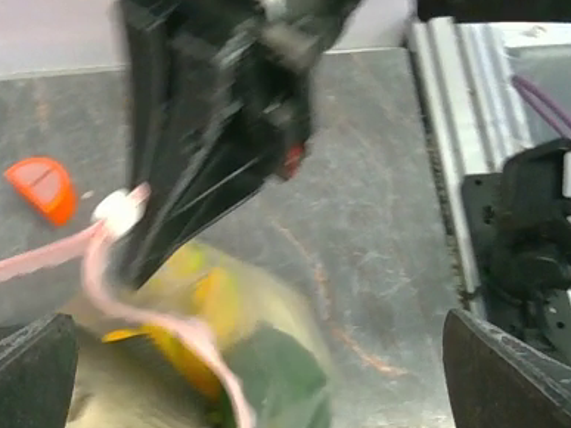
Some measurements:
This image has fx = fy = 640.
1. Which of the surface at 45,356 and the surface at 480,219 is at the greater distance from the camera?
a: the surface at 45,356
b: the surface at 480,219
b
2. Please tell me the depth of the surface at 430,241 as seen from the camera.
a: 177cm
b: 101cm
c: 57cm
c
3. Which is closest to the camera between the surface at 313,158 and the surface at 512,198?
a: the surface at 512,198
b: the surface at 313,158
a
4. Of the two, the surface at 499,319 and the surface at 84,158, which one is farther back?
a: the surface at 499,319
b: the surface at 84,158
b
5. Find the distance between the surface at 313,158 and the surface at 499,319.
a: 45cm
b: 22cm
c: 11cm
b
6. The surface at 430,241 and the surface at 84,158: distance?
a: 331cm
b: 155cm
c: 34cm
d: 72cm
c
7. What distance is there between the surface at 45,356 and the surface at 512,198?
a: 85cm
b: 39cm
b
